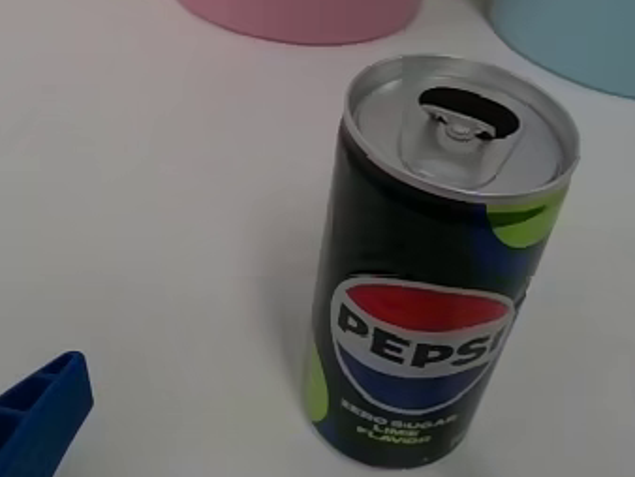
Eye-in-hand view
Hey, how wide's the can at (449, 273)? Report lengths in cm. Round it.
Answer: 5 cm
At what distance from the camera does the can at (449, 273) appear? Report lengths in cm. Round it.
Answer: 15 cm
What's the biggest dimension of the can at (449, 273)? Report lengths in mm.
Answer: 110 mm
